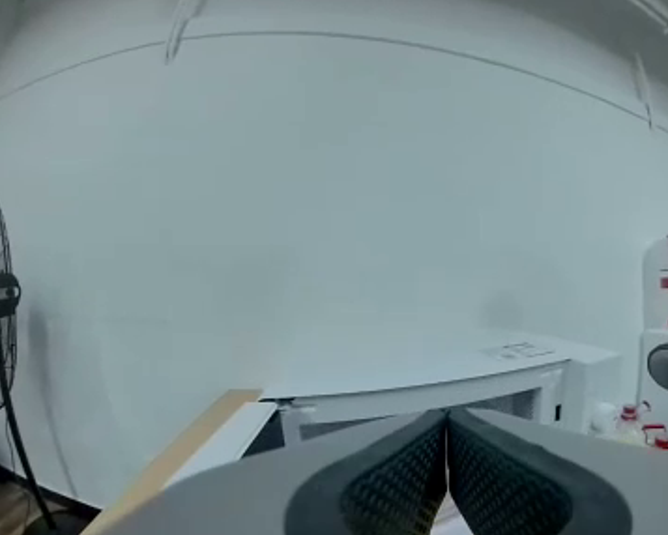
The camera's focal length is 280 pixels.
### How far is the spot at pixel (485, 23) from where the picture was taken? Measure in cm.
98 cm

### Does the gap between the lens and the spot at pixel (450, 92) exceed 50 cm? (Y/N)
Y

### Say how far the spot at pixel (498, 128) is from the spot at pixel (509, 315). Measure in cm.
77 cm

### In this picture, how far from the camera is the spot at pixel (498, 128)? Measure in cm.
94 cm

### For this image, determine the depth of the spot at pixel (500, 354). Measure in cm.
30 cm

